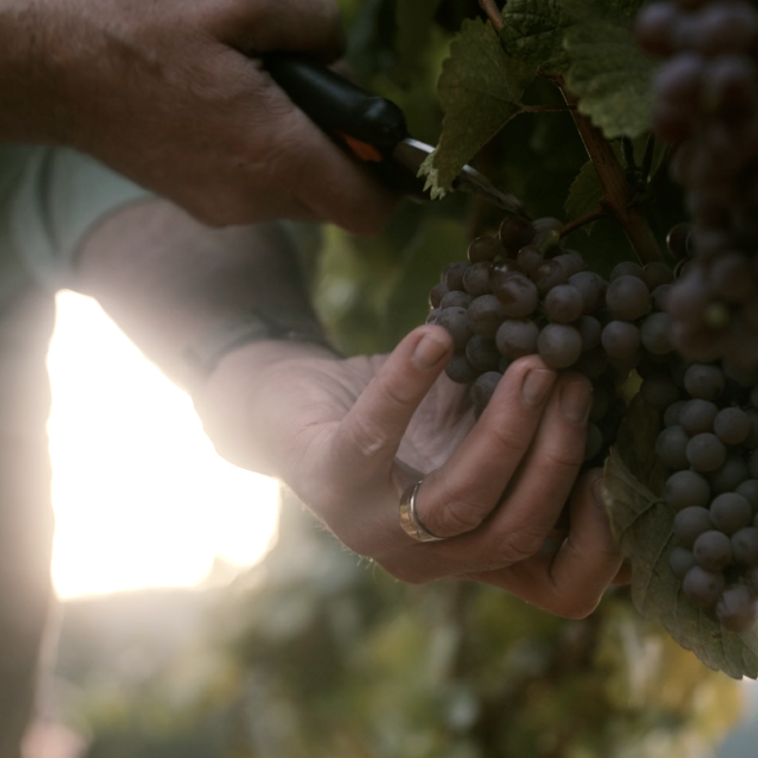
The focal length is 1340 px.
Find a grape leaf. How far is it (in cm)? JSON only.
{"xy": [655, 547], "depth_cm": 49.0}
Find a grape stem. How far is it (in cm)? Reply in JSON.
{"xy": [613, 182], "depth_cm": 50.0}
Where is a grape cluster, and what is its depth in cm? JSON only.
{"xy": [733, 478], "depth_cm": 46.9}
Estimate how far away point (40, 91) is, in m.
0.689
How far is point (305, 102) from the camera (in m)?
0.667
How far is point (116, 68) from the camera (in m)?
0.669
